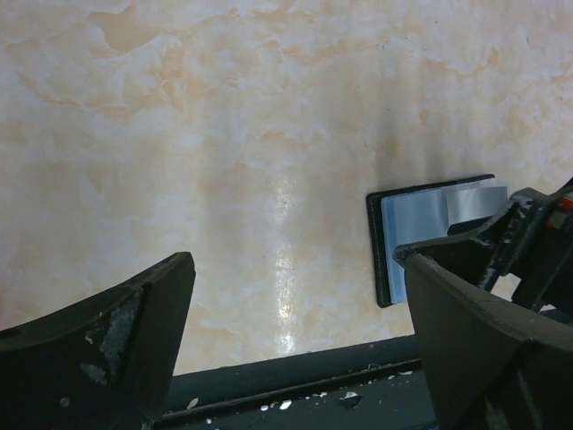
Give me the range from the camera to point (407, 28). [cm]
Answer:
34.6 centimetres.
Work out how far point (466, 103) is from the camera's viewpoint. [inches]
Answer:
14.9 inches.
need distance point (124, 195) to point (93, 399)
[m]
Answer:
0.204 metres.
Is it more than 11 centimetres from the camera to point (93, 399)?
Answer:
No.
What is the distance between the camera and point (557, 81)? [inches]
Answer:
16.9 inches.
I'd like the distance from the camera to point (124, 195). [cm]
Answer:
26.5 centimetres.
